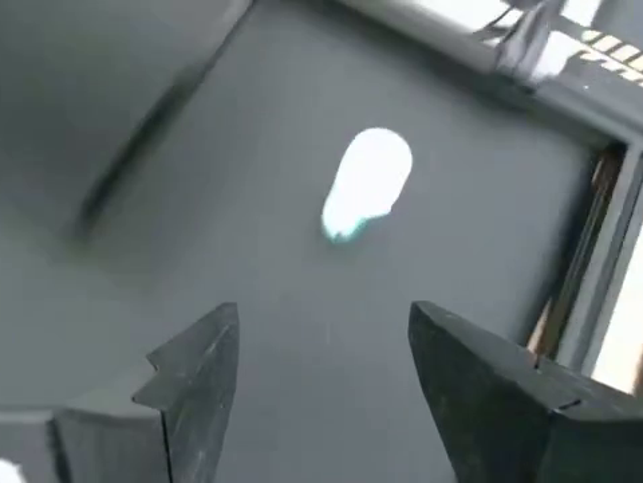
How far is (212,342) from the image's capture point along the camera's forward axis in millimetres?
77

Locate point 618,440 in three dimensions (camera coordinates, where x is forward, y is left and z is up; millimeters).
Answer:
(50, -32, -22)

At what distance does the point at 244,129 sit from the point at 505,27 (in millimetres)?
165

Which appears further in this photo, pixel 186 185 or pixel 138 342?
pixel 186 185

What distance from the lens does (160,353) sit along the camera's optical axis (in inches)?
2.84

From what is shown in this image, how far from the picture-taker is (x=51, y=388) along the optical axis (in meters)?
0.189

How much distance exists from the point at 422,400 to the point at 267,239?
112 millimetres

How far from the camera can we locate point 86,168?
217 mm

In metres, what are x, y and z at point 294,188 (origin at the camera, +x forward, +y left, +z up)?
(0.236, 0.016, 0.029)

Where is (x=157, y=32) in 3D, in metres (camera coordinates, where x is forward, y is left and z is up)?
(0.245, 0.096, 0.122)

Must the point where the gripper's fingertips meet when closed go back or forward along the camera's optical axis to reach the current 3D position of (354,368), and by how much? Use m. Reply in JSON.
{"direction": "forward", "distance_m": 0.108}

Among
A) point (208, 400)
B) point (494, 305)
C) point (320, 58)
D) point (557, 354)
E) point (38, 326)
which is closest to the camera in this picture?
point (208, 400)

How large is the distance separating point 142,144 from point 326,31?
0.131 metres

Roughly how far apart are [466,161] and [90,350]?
22.6cm

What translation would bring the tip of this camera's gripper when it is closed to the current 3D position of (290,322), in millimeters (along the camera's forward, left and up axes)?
(108, 17, -22)

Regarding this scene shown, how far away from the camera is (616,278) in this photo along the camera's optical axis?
0.769 ft

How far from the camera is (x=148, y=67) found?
238 mm

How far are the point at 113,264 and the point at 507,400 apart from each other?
7.58 inches

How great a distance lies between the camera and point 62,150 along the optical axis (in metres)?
0.217

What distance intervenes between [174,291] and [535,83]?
22.6 cm

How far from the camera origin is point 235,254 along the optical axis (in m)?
0.221

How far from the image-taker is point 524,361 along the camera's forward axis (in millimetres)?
75

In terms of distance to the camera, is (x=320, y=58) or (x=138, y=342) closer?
(x=138, y=342)

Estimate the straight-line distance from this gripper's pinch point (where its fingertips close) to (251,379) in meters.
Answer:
0.114

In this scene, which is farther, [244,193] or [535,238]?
[535,238]

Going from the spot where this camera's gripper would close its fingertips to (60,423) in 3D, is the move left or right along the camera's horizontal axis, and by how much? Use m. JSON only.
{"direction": "left", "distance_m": 0.022}

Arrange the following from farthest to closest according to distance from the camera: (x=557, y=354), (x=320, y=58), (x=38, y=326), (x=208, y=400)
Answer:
(x=320, y=58), (x=557, y=354), (x=38, y=326), (x=208, y=400)
